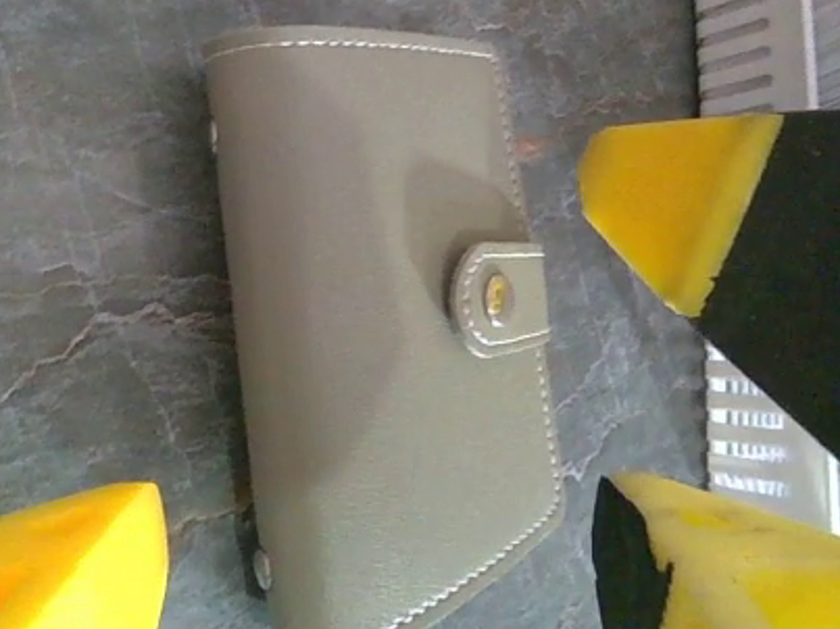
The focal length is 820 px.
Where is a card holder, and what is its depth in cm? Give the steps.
Location: (382, 255)
Edges: (359, 30), (424, 628)
Size in the image = √((424 − 359)² + (628 − 30)²) = 602 px
Actual size ≈ 10.4 cm
Depth = focal length × actual size / size in the image = 820 × 10.4 / 602 = 14.2 cm
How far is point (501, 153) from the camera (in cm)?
16.9
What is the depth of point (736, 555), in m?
0.070
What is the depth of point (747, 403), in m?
0.250
